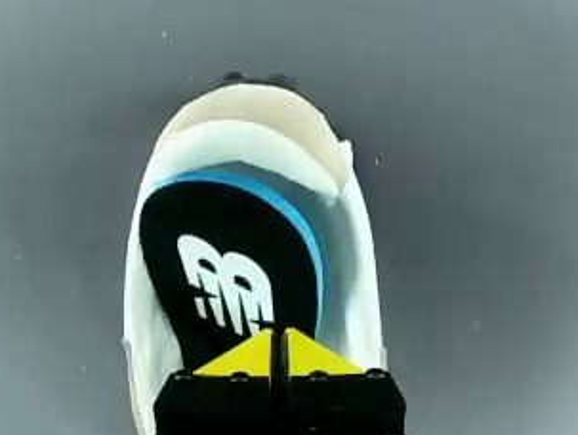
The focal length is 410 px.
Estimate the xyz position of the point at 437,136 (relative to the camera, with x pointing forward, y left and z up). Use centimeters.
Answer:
(21.2, -8.4, 4.4)

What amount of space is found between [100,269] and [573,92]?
0.32m

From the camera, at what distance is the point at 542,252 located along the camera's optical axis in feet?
0.71

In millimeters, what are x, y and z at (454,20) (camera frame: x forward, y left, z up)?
(208, -102, 117)

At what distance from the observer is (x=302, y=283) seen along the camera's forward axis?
0.374 ft

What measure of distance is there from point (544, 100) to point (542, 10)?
0.07m

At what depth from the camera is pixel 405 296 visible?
21.6 cm

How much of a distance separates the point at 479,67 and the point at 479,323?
153 millimetres

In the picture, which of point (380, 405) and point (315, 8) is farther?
point (315, 8)

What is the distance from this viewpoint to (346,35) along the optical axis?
208mm

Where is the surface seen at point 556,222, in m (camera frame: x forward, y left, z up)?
(0.217, -0.170, -0.007)

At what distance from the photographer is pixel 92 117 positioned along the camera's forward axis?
208mm

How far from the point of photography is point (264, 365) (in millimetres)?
92

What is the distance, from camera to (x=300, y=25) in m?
0.21

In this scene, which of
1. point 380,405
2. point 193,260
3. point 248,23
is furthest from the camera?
point 248,23

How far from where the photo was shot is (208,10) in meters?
0.20

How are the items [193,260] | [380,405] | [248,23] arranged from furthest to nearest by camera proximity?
[248,23]
[193,260]
[380,405]

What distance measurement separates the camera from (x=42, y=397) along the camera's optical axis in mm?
217

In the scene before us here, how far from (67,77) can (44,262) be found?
11.3 cm

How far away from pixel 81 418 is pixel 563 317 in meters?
0.33

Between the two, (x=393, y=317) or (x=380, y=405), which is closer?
(x=380, y=405)

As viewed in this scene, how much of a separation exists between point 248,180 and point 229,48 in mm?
134

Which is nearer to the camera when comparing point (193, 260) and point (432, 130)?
point (193, 260)
